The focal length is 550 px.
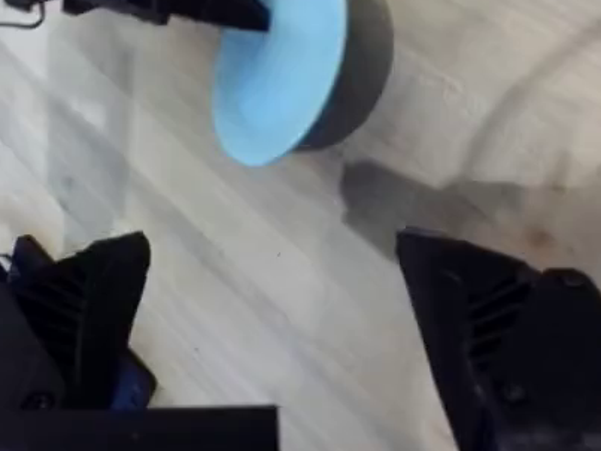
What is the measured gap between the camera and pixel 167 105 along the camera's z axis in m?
0.376

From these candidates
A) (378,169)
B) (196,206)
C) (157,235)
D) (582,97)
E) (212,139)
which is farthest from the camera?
(157,235)

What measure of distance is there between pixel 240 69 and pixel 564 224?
7.53 inches

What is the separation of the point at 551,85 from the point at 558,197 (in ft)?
0.169

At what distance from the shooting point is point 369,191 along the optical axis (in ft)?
1.019

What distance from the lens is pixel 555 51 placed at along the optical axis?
24.5 cm

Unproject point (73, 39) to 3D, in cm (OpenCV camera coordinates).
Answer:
(-17.8, -14.6, 41.3)

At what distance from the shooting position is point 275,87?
0.977 feet

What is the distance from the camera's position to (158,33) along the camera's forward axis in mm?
364

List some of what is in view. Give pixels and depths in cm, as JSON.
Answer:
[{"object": "tilted plate", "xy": [287, 51], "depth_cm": 29.3}]

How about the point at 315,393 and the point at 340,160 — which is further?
the point at 315,393

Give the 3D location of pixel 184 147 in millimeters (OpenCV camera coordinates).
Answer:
(-82, -55, 378)

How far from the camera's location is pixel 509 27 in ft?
0.826

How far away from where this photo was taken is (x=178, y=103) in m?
0.371

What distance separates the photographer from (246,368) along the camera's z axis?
399mm

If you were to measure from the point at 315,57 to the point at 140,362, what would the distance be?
31.4 centimetres

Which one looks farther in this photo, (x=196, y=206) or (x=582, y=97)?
(x=196, y=206)
